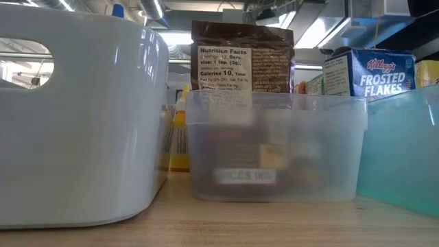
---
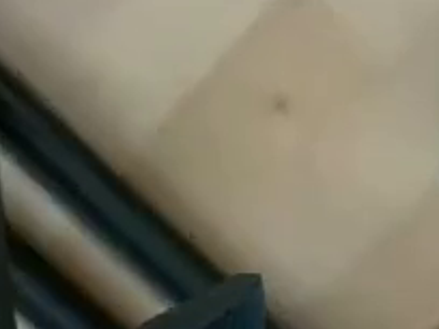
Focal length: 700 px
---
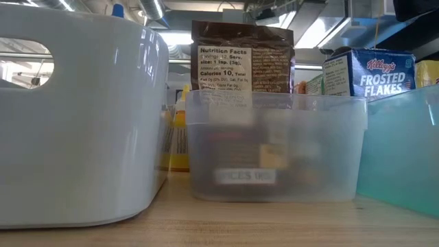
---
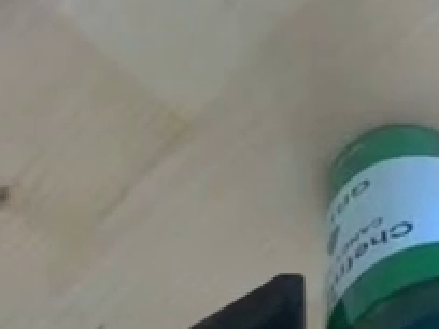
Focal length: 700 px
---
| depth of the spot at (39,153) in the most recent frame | 157 mm |
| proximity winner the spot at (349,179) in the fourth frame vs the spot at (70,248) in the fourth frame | the spot at (349,179) in the fourth frame |
